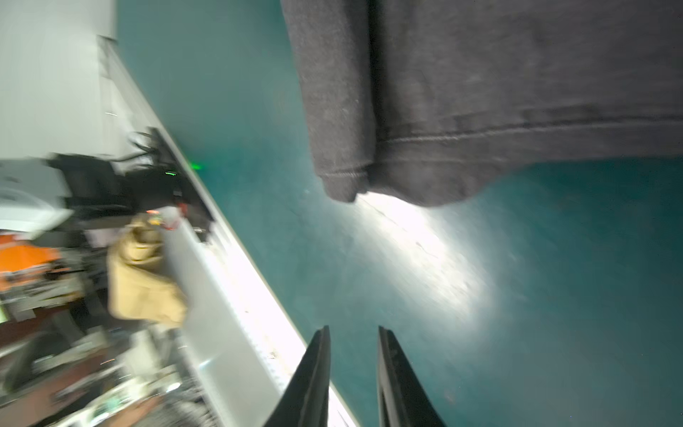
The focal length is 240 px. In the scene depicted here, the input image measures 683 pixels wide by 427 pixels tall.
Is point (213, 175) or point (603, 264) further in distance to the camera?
point (213, 175)

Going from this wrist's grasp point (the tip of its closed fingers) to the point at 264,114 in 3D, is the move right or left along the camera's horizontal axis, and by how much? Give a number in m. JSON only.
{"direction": "left", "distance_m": 0.081}

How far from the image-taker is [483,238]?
15.5 cm

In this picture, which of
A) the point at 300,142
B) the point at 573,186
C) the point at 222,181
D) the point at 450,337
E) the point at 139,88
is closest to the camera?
the point at 573,186

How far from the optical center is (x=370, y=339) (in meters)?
0.235

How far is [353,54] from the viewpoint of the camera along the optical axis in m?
0.131

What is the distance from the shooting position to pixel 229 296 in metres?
0.406

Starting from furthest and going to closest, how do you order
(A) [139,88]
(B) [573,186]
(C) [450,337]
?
(A) [139,88] > (C) [450,337] > (B) [573,186]

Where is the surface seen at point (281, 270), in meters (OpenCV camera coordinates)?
(-0.076, 0.069, 0.297)

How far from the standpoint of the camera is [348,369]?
0.264 m

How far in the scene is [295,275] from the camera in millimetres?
282

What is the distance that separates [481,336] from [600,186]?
0.112 m

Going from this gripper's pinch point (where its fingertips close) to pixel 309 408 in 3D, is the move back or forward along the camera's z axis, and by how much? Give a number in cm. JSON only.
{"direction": "back", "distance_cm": 2.7}

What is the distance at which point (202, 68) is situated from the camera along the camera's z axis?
295 mm

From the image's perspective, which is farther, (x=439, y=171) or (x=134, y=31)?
(x=134, y=31)

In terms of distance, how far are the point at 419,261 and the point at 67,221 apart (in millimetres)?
378

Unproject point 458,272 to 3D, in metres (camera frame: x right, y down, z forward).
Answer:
(0.082, 0.041, 0.170)

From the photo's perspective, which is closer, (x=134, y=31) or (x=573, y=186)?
(x=573, y=186)

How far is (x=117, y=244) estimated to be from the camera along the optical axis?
0.527 m

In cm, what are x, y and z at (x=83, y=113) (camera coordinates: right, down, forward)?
(-54.8, -19.1, 50.4)

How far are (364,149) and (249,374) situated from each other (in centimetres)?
46.3

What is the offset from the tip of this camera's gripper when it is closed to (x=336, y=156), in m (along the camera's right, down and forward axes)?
(-0.004, -0.083, 0.056)

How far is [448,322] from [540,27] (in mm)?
172

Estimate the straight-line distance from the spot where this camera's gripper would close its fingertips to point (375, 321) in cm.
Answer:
14.1

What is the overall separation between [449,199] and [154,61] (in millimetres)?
464

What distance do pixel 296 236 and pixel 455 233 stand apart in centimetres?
16.2

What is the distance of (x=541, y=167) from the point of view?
13.0cm
